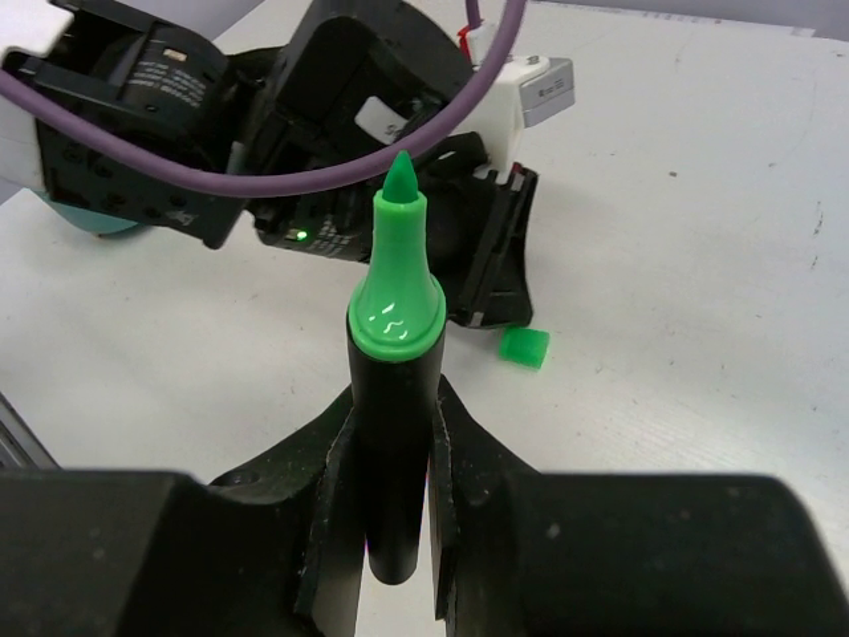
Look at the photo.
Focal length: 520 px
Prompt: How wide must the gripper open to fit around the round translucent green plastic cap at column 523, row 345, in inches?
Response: 1.3 in

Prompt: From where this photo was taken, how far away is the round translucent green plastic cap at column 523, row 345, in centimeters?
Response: 36.9 cm

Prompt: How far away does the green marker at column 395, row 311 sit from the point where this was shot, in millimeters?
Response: 85 mm

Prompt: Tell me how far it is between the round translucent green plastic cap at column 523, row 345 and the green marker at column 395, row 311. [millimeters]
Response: 294 mm

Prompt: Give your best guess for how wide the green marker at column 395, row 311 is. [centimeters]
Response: 1.6 cm

